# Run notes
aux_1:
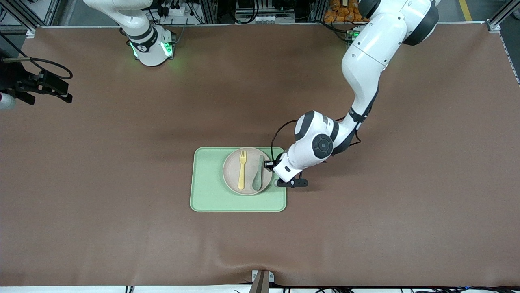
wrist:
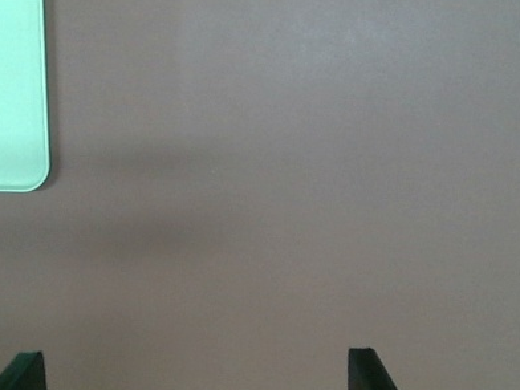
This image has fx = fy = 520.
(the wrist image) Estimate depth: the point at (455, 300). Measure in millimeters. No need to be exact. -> 670
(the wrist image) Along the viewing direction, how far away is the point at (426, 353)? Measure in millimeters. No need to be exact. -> 684
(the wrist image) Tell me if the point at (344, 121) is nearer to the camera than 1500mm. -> yes
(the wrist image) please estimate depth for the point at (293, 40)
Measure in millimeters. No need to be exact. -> 595
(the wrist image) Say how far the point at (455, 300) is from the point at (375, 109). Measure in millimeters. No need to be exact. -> 266
